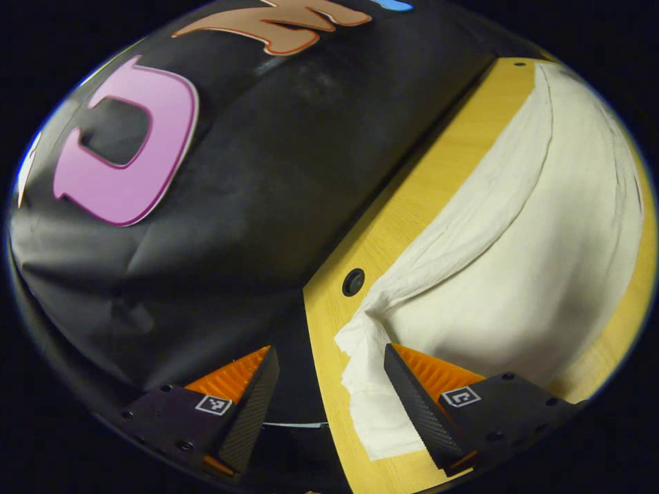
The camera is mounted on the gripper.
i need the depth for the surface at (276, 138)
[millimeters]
330
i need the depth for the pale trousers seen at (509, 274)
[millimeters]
134
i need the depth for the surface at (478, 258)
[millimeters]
172
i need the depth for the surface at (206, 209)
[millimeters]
338
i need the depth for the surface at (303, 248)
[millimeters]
461
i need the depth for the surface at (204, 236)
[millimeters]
358
